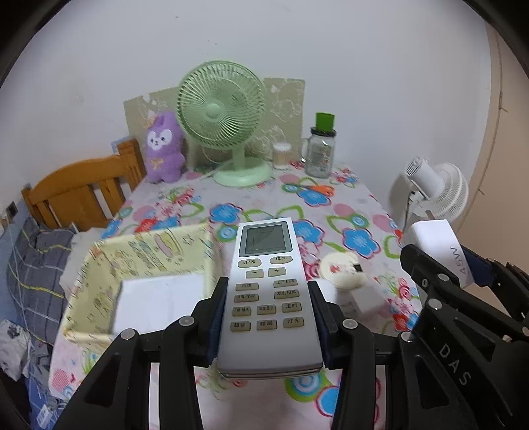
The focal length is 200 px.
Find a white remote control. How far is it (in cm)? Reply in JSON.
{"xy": [268, 333], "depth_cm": 8.0}
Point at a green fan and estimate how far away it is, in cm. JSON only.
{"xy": [221, 100], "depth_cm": 33.9}
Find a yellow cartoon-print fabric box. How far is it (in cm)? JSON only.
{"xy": [177, 250], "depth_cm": 26.3}
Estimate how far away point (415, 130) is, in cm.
58.0
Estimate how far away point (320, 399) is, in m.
0.170
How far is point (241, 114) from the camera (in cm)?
36.3
